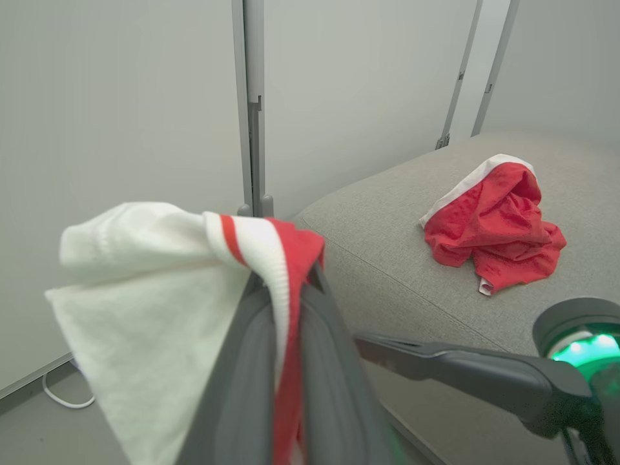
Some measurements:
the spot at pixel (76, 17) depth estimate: 0.412 m.
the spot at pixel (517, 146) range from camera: 0.912 m.
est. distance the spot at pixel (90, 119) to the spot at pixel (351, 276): 0.489 m.
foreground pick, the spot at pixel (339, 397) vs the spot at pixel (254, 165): The spot at pixel (339, 397).
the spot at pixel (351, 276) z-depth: 0.498 m.
